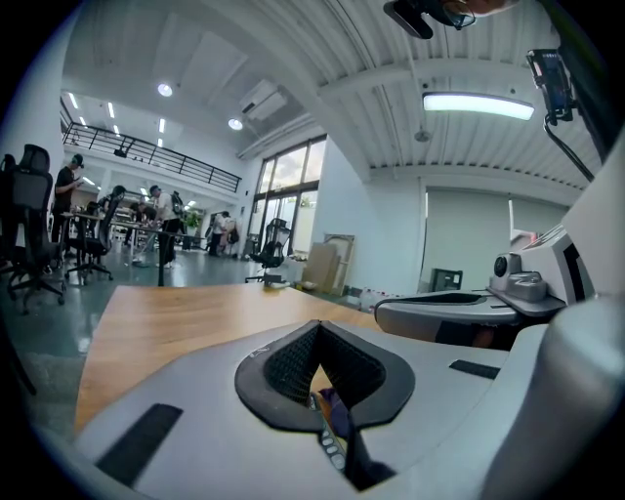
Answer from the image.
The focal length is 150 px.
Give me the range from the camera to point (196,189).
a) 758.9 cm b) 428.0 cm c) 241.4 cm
b) 428.0 cm
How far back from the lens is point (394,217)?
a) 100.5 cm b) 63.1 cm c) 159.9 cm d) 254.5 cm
d) 254.5 cm
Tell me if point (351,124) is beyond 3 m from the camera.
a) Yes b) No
b) No
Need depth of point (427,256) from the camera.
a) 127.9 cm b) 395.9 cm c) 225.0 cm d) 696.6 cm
c) 225.0 cm
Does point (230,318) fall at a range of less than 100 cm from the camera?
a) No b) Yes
b) Yes
